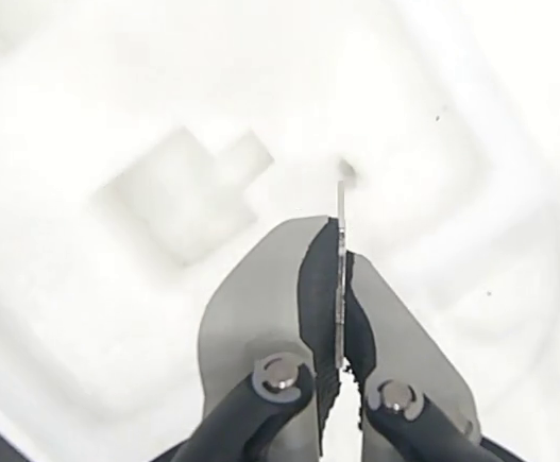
1. Tell me: pixel (x=179, y=9) or pixel (x=404, y=232), which is nearer the camera?
Options: pixel (x=179, y=9) | pixel (x=404, y=232)
pixel (x=179, y=9)
2. Could you estimate how far pixel (x=0, y=146) is from the camera?
Options: 28 cm | 75 cm | 46 cm | 17 cm
17 cm
3. Give me the depth of pixel (x=453, y=69).
Options: 28 cm | 12 cm | 18 cm
18 cm
4. How far is pixel (x=12, y=272) from where the picture was taken?
Options: 18 cm | 10 cm
18 cm
5. Work out how far pixel (x=156, y=20) is from the camera's viewpoint.
Options: 17 cm | 73 cm | 35 cm
17 cm
6. the depth at pixel (x=61, y=52)?
Options: 8 cm | 17 cm
17 cm
7. From pixel (x=12, y=272), how far is pixel (x=0, y=146)?
Options: 19 cm | 4 cm | 9 cm
4 cm
8. What's the spatial distance between pixel (x=61, y=52) and pixel (x=156, y=20)?
Options: 1 cm | 3 cm | 14 cm | 6 cm
3 cm
